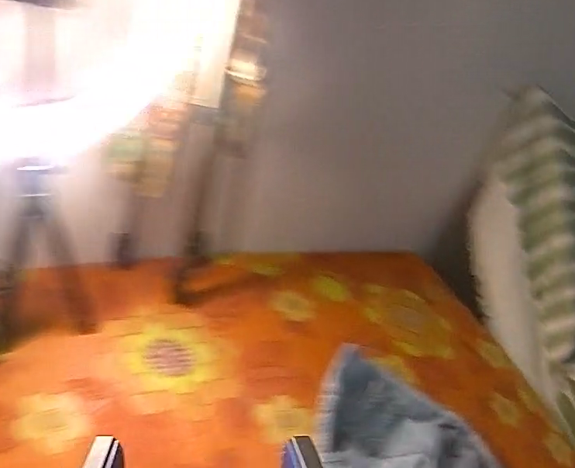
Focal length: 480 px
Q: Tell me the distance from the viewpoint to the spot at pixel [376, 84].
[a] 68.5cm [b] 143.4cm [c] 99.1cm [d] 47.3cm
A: [a] 68.5cm
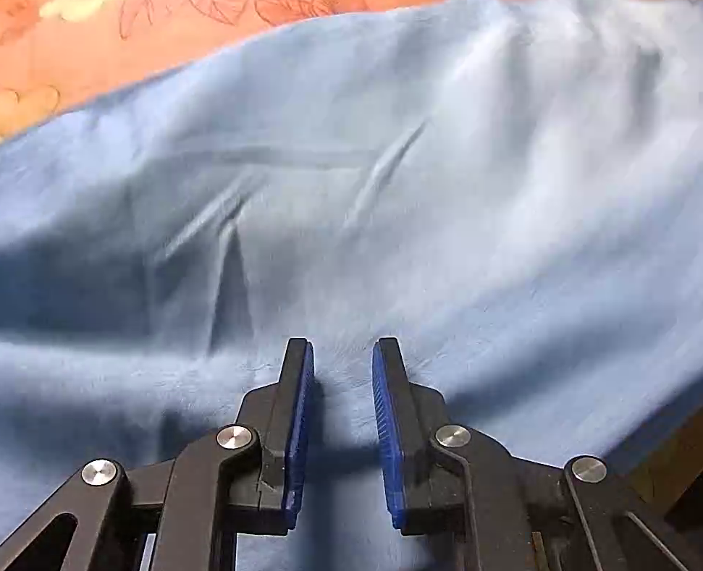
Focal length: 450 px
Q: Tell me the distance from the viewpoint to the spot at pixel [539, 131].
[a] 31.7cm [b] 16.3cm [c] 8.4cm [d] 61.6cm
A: [b] 16.3cm
